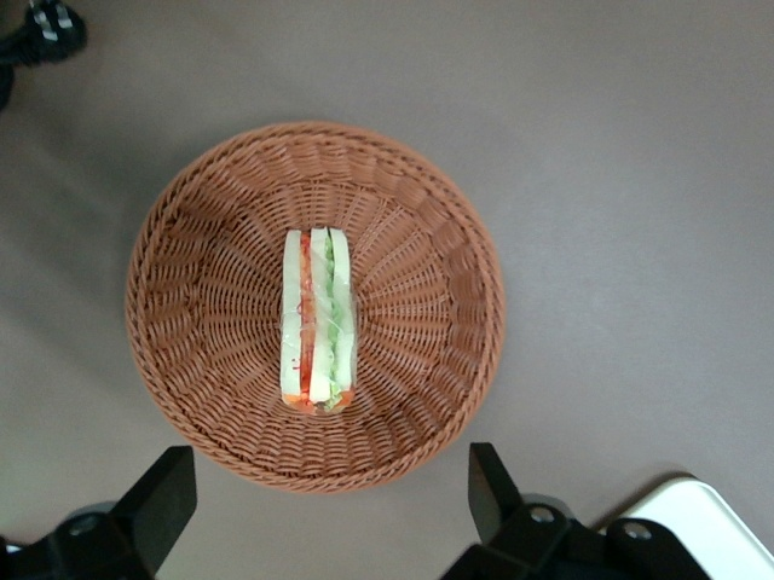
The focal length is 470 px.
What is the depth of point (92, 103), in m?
0.38
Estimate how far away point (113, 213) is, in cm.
39.8
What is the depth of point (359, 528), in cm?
45.8
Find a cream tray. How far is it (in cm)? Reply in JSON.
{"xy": [715, 521], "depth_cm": 45.0}
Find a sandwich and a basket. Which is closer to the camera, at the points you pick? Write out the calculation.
Sandwich: pixel (316, 320), depth ≈ 31.9 cm
Basket: pixel (183, 361), depth ≈ 39.1 cm
Depths: 31.9 < 39.1
Closer: sandwich
